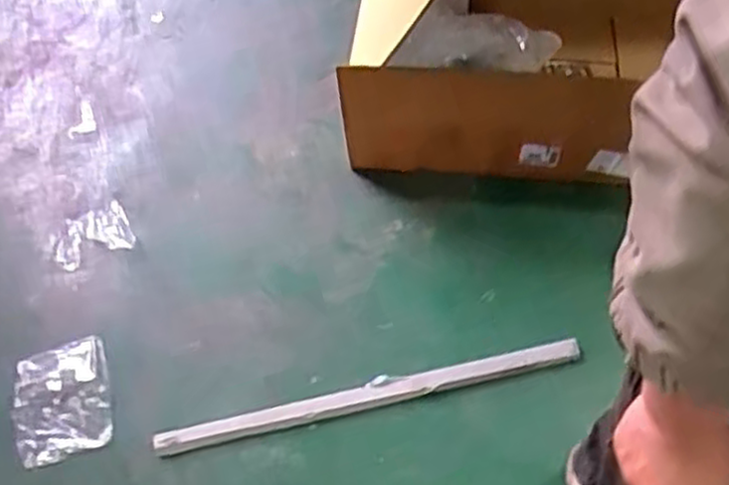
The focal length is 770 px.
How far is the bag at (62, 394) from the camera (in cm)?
141.0
